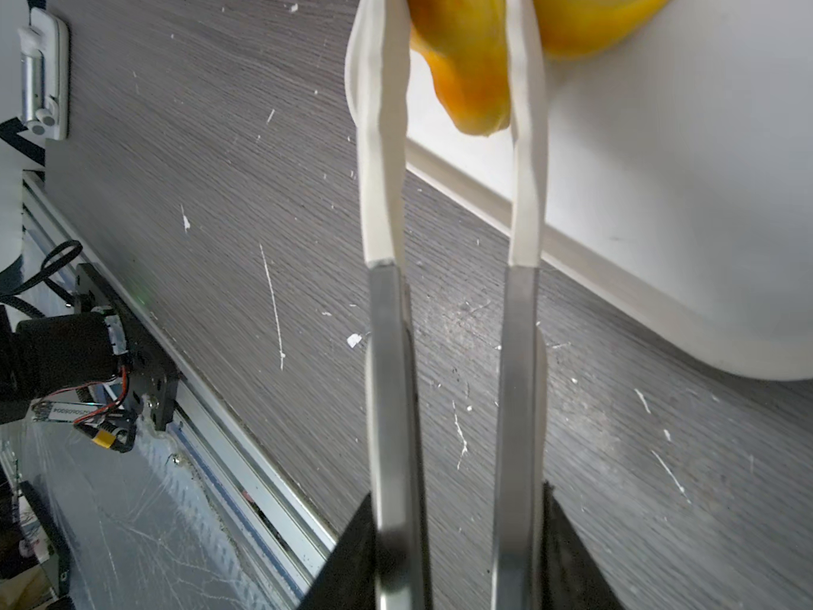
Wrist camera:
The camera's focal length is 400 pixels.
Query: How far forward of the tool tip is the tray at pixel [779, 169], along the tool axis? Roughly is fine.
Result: 6 cm
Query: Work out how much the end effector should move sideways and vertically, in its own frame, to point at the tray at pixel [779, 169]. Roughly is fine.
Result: 10 cm right, 6 cm up
